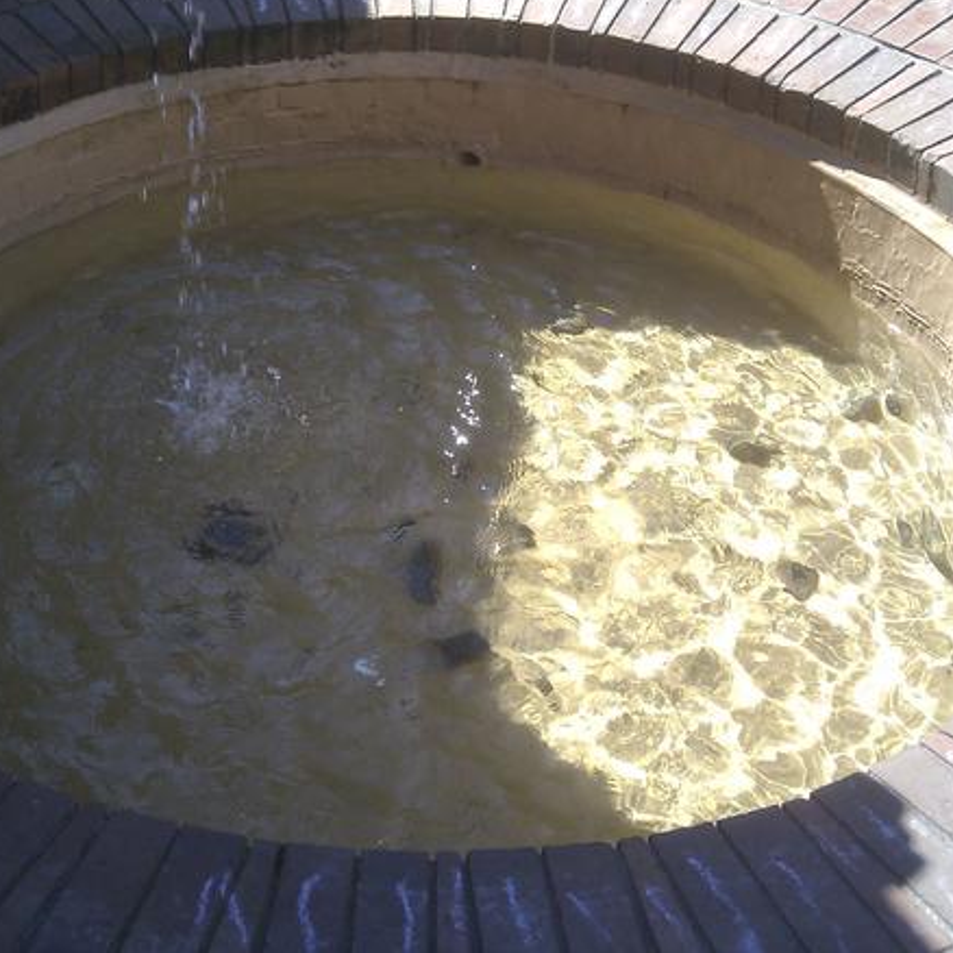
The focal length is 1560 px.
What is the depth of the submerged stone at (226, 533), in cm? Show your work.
Edge pixels: (187, 545), (275, 545)
Physical size ≈ 19.1 cm
Apparent size = 275 - 187 = 88 px
Distance = focal length * physical size / apparent size = 1560 * 19.1 / 88 = 338.6 cm
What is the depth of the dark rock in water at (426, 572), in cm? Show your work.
Edge pixels: (425, 540), (425, 605)
Physical size ≈ 13.8 cm
Apparent size = 605 - 540 = 65 px
Distance = focal length * physical size / apparent size = 1560 * 13.8 / 65 = 331.2 cm
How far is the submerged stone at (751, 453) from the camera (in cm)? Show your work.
Edge pixels: (730, 448), (778, 459)
Physical size ≈ 11.2 cm
Apparent size = sqrt((778 - 730)^2 + (459 - 448)^2) = 49 px
Distance = focal length * physical size / apparent size = 1560 * 11.2 / 49 = 356.6 cm
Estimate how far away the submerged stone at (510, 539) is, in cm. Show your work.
Edge pixels: (482, 536), (536, 536)
Physical size ≈ 11.9 cm
Apparent size = 536 - 482 = 54 px
Distance = focal length * physical size / apparent size = 1560 * 11.9 / 54 = 343.8 cm
